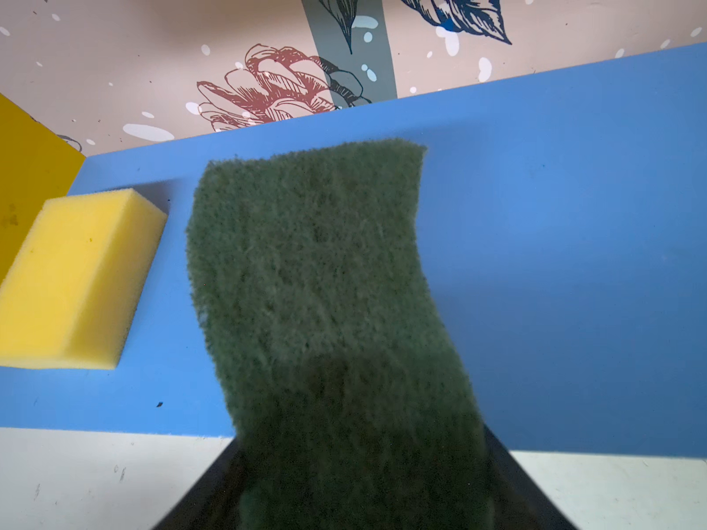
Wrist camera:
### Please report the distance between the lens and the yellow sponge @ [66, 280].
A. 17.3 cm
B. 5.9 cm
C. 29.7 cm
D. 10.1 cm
A. 17.3 cm

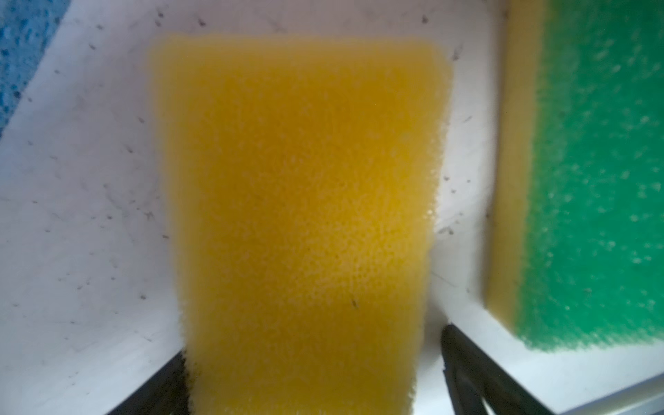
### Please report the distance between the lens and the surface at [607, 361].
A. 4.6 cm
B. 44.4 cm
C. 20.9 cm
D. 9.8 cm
D. 9.8 cm

